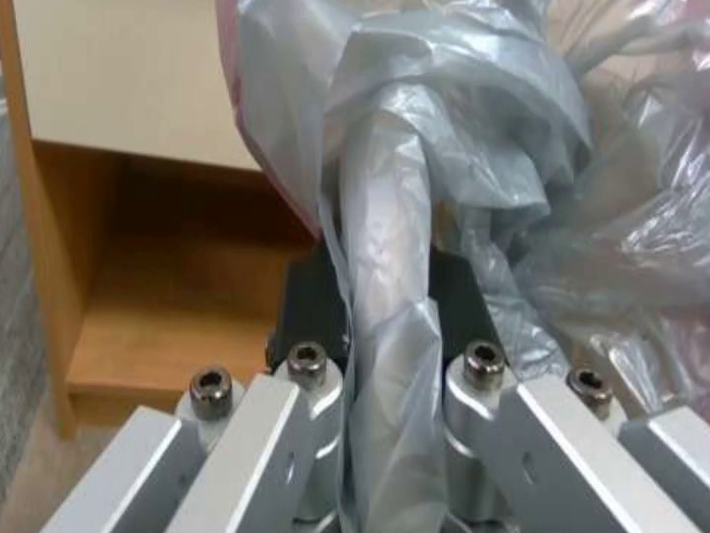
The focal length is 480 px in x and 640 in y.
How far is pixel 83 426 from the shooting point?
0.499m

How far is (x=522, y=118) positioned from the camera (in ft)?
0.397

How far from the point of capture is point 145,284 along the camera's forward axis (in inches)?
21.50

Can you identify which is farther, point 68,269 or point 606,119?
point 68,269

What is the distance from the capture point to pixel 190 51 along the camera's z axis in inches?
12.30

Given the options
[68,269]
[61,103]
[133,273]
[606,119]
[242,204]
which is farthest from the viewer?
[242,204]

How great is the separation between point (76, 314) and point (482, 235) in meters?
0.461

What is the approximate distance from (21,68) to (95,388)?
0.826ft

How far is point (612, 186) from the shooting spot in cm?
14.2

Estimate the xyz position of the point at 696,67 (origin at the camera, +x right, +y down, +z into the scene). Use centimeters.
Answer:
(9.5, -4.2, 13.7)

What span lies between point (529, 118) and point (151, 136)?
292 millimetres

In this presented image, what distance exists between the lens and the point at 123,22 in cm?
29.6

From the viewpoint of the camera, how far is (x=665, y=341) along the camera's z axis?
0.147 metres

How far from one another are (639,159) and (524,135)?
4.1cm

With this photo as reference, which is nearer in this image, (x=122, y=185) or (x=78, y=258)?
(x=78, y=258)

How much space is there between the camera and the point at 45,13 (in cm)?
28.5

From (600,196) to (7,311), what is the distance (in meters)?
0.651

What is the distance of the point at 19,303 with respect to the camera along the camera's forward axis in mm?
570

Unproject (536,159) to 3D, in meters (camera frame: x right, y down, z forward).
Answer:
(0.048, -0.021, 0.129)

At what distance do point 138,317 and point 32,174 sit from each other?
203mm

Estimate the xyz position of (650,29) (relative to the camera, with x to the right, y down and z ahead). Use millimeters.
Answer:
(84, -51, 140)

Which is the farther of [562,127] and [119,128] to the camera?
[119,128]

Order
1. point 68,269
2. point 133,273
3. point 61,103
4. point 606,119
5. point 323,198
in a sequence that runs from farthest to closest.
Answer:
point 133,273, point 68,269, point 61,103, point 606,119, point 323,198
